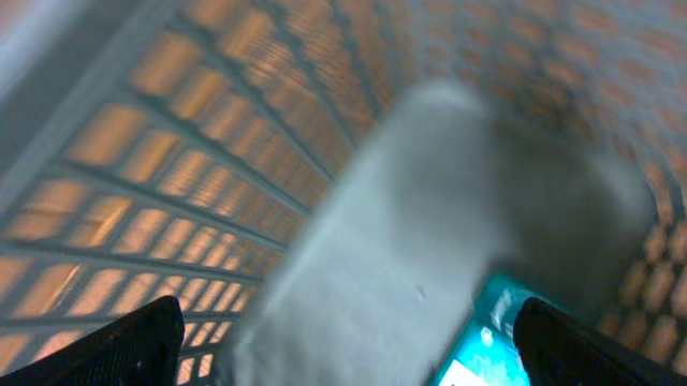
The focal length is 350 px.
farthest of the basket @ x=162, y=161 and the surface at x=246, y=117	The surface at x=246, y=117
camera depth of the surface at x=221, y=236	23 centimeters
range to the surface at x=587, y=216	27 centimeters
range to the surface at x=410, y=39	28 centimeters
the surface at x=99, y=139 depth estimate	13 centimeters
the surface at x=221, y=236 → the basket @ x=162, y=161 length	8 centimeters
